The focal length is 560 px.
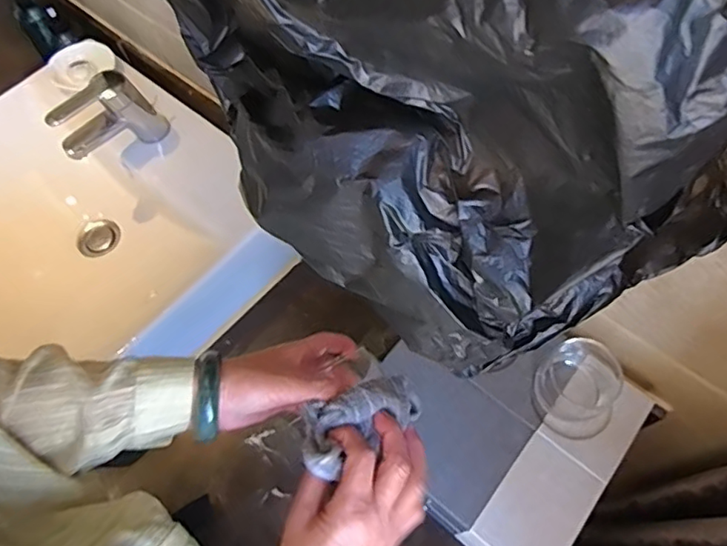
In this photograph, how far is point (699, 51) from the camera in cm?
10.5

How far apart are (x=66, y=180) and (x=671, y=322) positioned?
2.556 feet

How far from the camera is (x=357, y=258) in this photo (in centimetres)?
21.8

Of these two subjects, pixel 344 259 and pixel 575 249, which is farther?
pixel 344 259

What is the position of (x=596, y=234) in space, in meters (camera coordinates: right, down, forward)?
(0.066, -0.011, 0.159)

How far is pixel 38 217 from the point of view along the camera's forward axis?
2.562 ft

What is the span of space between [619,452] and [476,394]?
14.4cm

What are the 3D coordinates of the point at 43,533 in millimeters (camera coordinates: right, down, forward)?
(-202, 164, 367)

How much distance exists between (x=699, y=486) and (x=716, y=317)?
0.227 m

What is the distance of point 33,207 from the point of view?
2.564ft

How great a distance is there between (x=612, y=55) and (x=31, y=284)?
32.55 inches

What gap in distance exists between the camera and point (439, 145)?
0.184 m

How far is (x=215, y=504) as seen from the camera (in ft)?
2.180

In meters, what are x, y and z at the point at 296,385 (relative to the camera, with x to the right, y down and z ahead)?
(-0.051, 0.084, 0.428)

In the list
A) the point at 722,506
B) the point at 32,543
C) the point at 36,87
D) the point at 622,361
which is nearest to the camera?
the point at 32,543

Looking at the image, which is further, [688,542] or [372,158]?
[688,542]

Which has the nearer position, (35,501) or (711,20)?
(711,20)

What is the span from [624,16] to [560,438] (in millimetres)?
532

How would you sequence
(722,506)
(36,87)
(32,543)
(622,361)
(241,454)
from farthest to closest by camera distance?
(36,87)
(241,454)
(622,361)
(722,506)
(32,543)

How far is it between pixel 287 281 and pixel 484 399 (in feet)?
1.067

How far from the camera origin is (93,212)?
32.04 inches

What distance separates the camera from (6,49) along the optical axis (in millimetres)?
971

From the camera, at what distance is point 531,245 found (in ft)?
0.585
